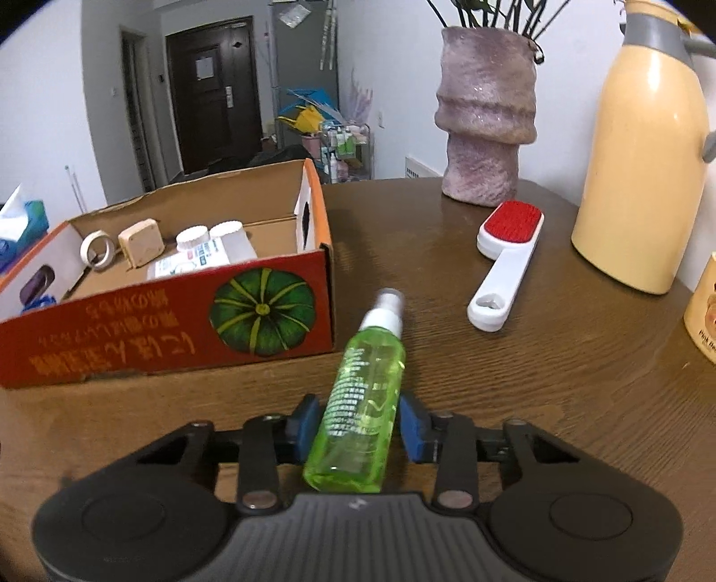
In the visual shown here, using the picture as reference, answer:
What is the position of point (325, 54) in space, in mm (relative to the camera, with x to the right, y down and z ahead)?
(-282, -2221, 2089)

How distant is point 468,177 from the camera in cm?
38.7

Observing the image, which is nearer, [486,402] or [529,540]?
[529,540]

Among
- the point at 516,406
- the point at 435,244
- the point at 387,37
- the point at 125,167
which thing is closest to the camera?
the point at 516,406

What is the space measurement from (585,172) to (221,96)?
451.1cm

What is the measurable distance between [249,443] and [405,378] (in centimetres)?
12.3

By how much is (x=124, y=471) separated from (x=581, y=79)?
73.9 centimetres

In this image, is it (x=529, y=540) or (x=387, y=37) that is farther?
(x=387, y=37)

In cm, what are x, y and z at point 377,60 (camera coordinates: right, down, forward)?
(9.2, -137.8, 134.6)

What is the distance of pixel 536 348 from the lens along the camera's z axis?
7.94 inches

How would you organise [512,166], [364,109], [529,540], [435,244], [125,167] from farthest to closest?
[125,167] → [364,109] → [512,166] → [435,244] → [529,540]

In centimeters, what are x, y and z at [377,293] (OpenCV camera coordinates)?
(1.4, -2.2, 25.3)

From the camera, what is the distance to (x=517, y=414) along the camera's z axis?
16.5cm

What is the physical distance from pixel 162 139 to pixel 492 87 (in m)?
4.23

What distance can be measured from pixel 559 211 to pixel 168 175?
14.035 ft

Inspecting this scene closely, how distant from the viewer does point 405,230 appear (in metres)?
0.34

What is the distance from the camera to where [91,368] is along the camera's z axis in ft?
0.57

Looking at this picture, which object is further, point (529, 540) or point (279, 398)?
point (279, 398)

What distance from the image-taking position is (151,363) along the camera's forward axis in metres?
0.18

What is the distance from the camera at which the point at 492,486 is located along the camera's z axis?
129 mm

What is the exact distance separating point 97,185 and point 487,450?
9.638 ft

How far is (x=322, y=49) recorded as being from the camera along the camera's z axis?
2.05 metres

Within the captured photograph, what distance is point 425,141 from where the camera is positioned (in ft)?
3.67
